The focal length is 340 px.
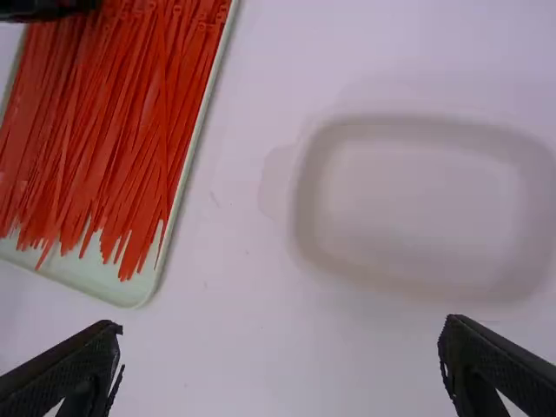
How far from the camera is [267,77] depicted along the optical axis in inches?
12.84

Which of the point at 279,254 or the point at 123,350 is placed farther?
the point at 123,350

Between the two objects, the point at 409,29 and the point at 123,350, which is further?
the point at 123,350

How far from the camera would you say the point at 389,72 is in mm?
298

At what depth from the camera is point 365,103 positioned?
30.1 centimetres

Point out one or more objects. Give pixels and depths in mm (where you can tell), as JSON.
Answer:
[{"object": "dish", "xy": [417, 209], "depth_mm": 279}, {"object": "ties", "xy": [114, 130]}]

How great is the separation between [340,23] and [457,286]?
25.1 cm

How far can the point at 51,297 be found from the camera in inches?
14.34

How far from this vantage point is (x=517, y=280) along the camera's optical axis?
0.253 meters

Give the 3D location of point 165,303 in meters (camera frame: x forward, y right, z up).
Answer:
(0.330, -0.110, -0.088)

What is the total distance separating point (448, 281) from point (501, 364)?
0.710 feet

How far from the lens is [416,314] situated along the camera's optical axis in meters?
0.272

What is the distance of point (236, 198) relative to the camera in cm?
32.2

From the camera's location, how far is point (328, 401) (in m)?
0.283

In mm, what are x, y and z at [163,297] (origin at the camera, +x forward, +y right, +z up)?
(331, -112, -83)

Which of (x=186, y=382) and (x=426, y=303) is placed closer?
(x=426, y=303)

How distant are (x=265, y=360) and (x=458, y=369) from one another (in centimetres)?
23.9

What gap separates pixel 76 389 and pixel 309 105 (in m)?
0.283
